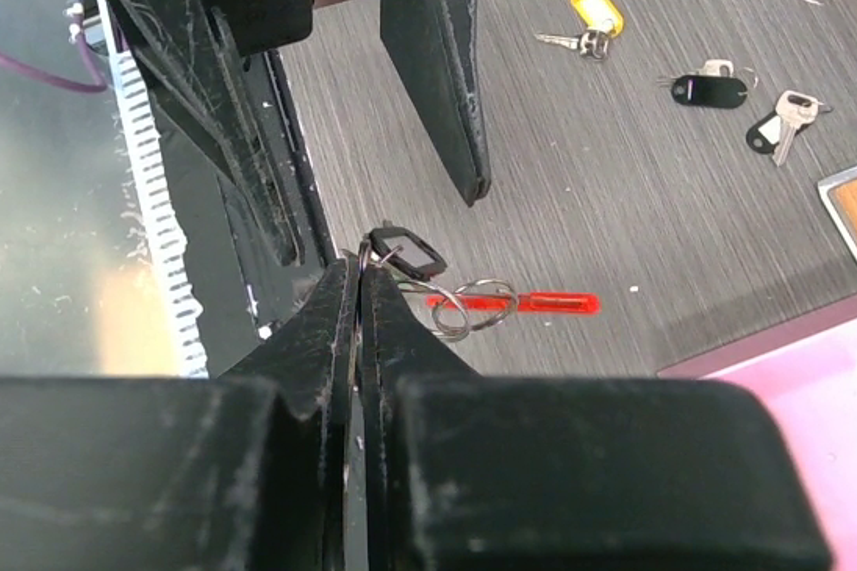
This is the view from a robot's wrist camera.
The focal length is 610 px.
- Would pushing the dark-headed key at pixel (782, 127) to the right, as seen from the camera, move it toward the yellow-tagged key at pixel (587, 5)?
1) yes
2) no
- 2
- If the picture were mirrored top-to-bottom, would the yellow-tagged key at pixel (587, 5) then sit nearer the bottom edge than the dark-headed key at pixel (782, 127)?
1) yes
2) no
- 1
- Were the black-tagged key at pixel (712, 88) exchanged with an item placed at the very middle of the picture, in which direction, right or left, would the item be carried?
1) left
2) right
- 2
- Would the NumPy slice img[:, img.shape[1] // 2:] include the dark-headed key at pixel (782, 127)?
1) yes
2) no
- 1
